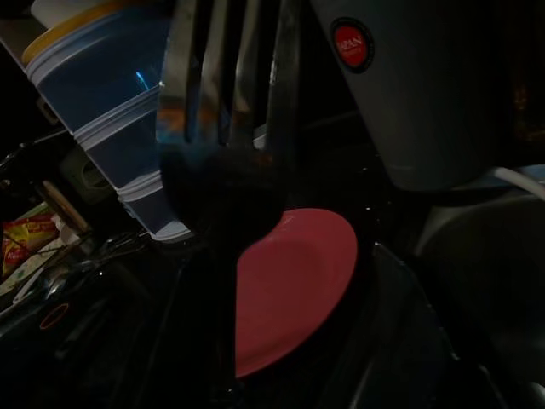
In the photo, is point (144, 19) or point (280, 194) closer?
point (280, 194)

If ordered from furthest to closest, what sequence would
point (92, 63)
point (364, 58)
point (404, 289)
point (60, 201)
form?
1. point (60, 201)
2. point (92, 63)
3. point (364, 58)
4. point (404, 289)

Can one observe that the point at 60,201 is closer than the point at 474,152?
No

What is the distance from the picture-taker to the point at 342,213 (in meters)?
0.393

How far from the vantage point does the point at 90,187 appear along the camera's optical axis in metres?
0.747

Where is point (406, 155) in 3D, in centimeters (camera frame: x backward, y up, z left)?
(-33.4, 4.1, -13.1)

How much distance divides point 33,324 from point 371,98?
63.8 centimetres

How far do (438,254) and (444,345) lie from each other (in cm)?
29.5

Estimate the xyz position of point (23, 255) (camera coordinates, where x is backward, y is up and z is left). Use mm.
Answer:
(-898, -152, 658)

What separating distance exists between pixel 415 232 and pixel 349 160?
0.186 meters

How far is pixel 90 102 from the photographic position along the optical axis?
45.8cm

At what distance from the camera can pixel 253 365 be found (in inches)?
9.86

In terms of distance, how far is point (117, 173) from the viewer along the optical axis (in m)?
0.502

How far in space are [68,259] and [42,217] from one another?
0.807 ft

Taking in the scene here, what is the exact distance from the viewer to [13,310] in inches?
26.80

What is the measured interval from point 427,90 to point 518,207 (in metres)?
0.140

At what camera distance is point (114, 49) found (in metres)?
0.438

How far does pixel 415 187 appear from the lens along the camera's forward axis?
351 millimetres

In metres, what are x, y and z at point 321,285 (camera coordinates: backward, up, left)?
(-0.295, -0.075, -0.043)

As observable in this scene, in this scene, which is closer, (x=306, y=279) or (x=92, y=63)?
(x=306, y=279)

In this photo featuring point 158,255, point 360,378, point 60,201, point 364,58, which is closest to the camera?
point 360,378

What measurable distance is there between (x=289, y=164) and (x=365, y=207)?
0.989ft

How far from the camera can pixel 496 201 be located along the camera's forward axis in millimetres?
326
